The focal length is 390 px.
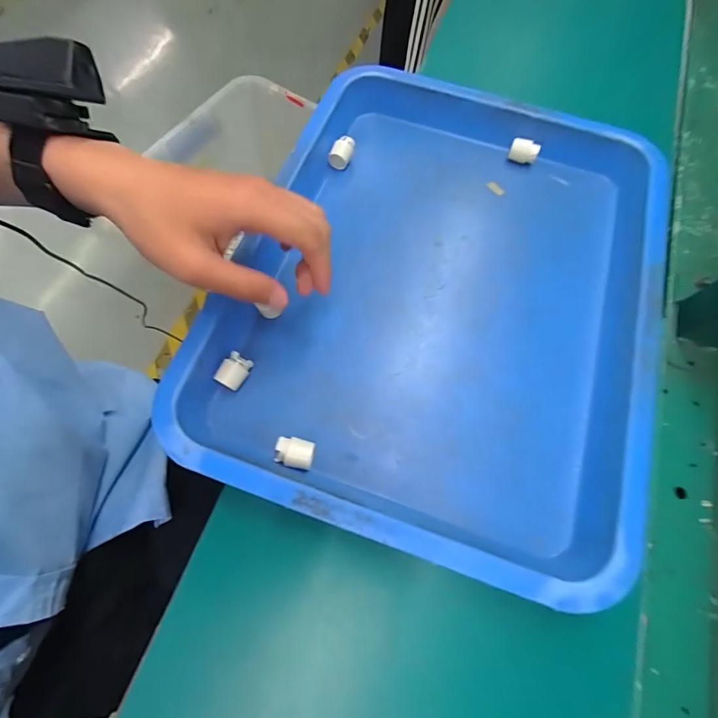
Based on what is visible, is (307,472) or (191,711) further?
(191,711)

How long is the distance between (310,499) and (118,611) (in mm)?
298

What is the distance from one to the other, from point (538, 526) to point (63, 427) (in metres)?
0.355

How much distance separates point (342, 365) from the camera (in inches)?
12.70

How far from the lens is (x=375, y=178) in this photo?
15.95 inches

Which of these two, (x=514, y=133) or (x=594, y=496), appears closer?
(x=594, y=496)

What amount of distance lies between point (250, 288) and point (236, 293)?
0.033 feet

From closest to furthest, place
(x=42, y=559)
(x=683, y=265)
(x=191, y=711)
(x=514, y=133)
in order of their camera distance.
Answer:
1. (x=42, y=559)
2. (x=191, y=711)
3. (x=683, y=265)
4. (x=514, y=133)

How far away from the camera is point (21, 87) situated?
208 millimetres

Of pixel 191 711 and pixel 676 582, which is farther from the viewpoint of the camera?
pixel 191 711

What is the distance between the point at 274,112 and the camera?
1.004 m

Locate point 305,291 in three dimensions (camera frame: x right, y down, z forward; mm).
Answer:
(-39, -48, 278)

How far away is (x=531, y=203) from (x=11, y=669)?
0.572 metres

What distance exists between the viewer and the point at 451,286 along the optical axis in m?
0.348

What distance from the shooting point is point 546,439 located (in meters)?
0.302

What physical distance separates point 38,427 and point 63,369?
12.1 centimetres

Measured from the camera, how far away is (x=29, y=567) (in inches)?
9.46

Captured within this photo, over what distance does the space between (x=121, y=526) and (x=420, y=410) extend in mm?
288

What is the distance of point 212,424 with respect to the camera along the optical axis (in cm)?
30.3

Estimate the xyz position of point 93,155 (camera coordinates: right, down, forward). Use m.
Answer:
(-0.158, -0.121, 0.230)

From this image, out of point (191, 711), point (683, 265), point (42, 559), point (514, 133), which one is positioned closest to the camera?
point (42, 559)

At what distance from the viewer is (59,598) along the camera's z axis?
269mm

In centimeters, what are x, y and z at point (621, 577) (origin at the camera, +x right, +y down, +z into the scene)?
(16.1, 13.4, 23.8)
